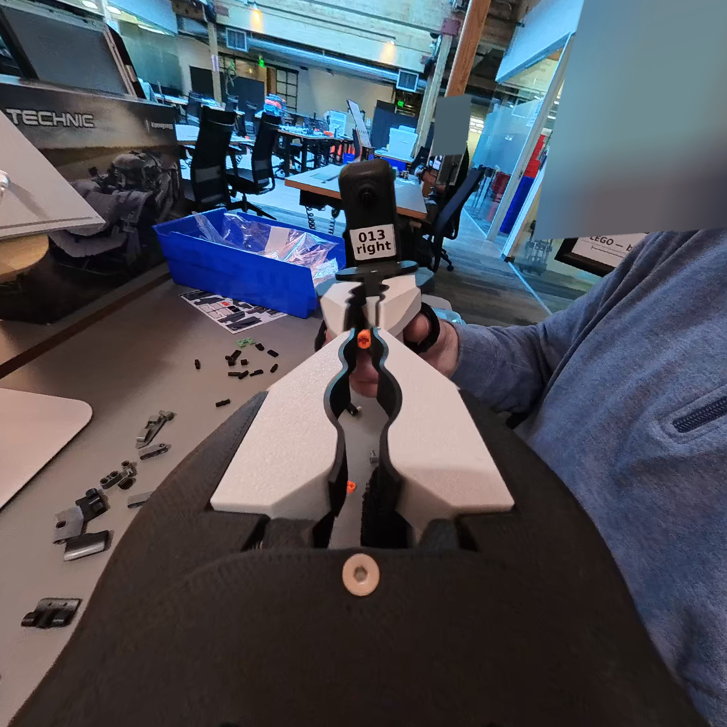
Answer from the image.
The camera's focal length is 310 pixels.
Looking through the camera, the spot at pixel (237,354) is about 17.4 inches away.
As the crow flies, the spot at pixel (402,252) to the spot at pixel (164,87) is 225.9 inches.
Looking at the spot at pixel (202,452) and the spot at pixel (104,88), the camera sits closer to the spot at pixel (202,452).
